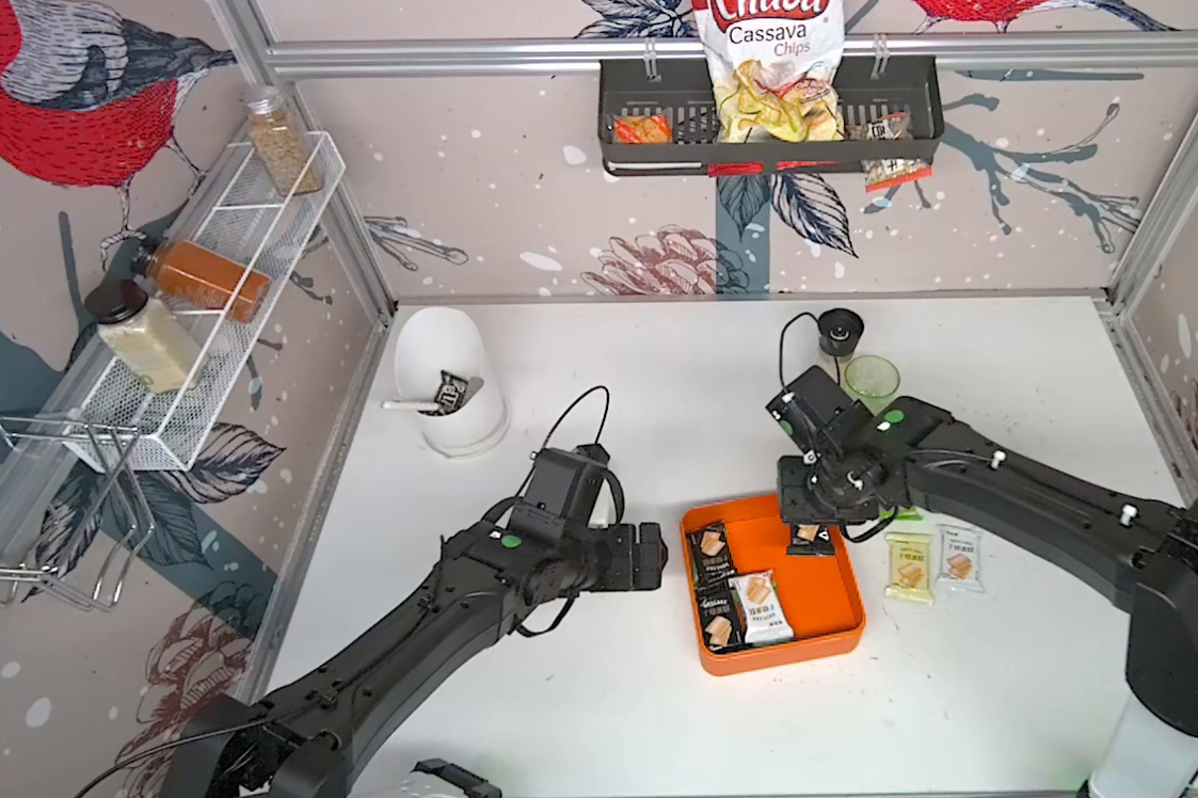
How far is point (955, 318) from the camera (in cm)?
121.2
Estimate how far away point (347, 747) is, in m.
0.435
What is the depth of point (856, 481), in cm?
63.0
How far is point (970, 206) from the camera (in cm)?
118.1
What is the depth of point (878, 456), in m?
0.610
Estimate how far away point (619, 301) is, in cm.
125.7
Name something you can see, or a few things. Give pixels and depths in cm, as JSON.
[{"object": "cream yellow cookie packet", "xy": [910, 578], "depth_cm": 91.4}]
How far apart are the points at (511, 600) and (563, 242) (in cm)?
72.2
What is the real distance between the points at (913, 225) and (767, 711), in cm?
73.6
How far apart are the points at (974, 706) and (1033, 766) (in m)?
0.076
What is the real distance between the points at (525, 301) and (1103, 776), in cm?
95.9
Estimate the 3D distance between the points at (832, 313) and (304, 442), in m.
0.751
